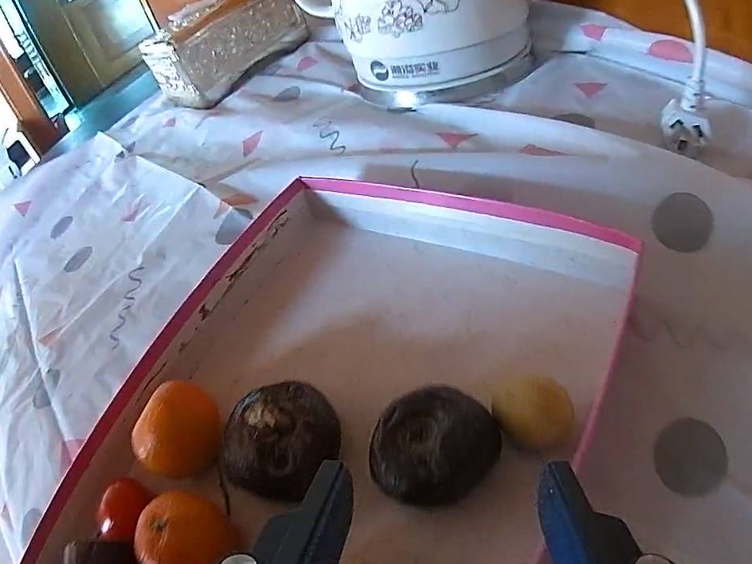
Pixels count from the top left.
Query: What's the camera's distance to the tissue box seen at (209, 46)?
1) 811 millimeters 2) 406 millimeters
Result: 2) 406 millimeters
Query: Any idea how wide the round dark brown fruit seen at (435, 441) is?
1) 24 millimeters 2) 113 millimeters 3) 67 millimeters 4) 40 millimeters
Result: 4) 40 millimeters
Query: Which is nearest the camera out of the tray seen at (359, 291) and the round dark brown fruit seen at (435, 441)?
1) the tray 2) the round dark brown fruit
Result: 2) the round dark brown fruit
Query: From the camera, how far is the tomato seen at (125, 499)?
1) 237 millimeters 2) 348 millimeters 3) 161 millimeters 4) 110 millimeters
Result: 3) 161 millimeters
